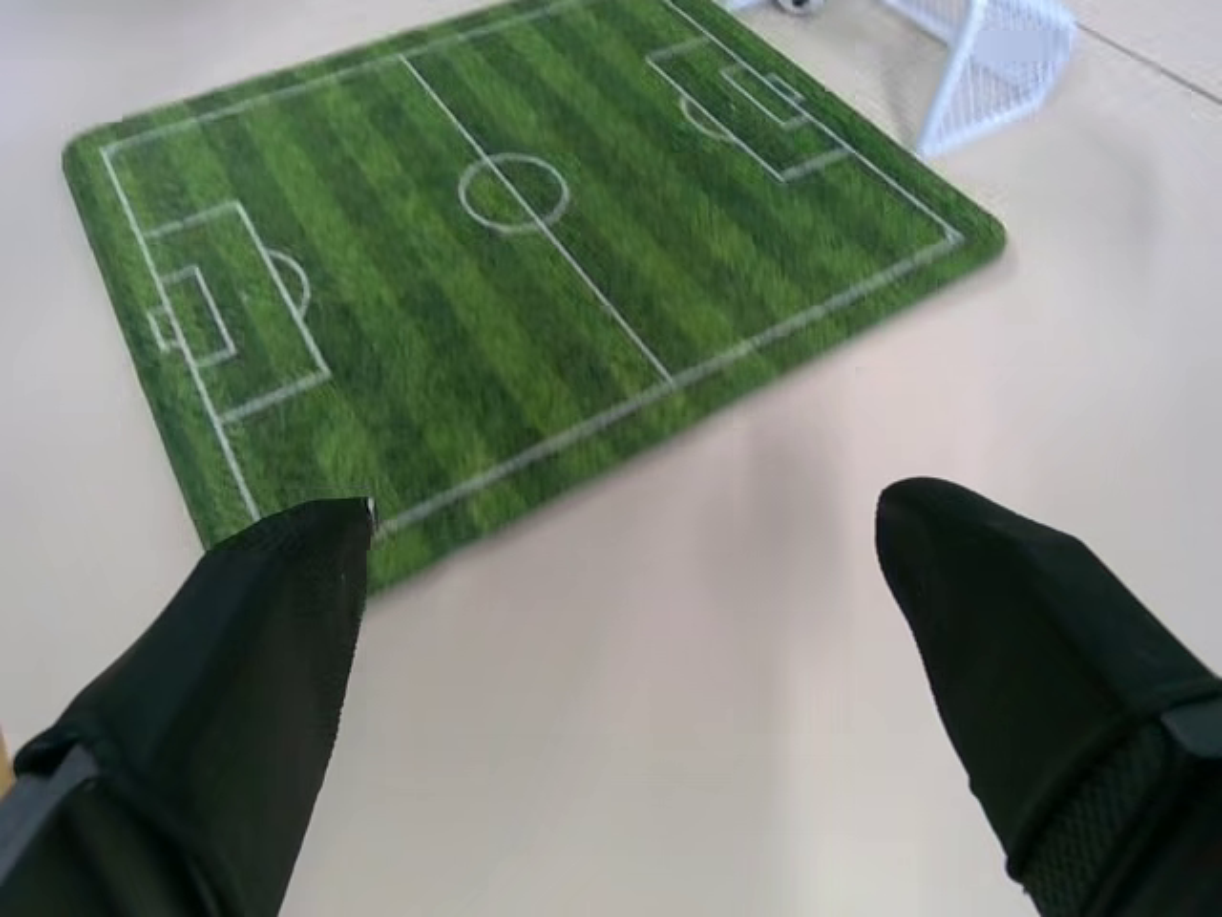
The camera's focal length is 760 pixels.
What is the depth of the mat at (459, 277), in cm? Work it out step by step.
Real size ≈ 22.2 cm
Edge pixels: (146, 393), (873, 125)
Size in the image = √((873 - 146)² + (393 - 125)²) = 775 px
Distance = focal length · real size / size in the image = 760 · 22.2 / 775 = 21.8 cm
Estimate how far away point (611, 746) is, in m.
0.139
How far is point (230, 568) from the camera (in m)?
0.073
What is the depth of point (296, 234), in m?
0.210
